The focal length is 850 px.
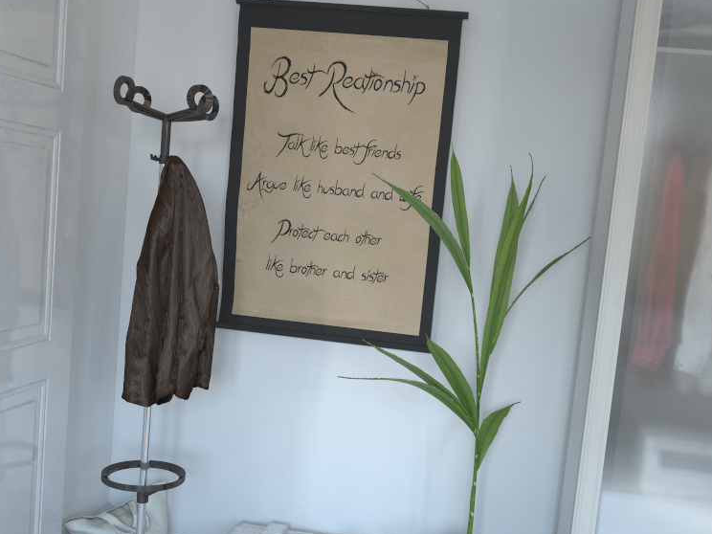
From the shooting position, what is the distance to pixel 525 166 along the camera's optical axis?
2.82 metres

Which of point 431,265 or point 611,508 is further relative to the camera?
point 611,508

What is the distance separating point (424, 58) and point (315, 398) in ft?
4.02

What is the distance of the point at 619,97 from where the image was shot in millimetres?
2261

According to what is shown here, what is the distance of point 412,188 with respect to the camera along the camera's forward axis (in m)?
2.86

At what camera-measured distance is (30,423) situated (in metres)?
2.47

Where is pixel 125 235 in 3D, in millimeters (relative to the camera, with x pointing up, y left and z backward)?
(110, 826, -3118)

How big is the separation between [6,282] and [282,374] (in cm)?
104

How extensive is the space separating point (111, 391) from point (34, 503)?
0.63 metres

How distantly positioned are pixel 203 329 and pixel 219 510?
876mm

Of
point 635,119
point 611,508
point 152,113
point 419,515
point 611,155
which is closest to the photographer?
point 635,119

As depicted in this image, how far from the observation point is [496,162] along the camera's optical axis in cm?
284

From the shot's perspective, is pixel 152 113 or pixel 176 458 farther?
pixel 176 458

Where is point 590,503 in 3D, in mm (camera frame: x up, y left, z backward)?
(-601, -597, -2100)

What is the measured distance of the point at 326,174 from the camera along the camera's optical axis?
9.59ft

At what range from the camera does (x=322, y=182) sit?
2.92 meters

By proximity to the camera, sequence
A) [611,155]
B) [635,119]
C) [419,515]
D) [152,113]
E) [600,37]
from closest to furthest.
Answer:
1. [635,119]
2. [611,155]
3. [152,113]
4. [600,37]
5. [419,515]

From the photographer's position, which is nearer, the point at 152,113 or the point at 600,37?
the point at 152,113

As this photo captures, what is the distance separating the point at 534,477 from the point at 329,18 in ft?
5.58

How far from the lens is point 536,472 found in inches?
113

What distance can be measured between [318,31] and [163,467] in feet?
5.02

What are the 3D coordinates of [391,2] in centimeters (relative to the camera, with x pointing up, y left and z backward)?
(88, -12, -288)

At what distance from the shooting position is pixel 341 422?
299cm
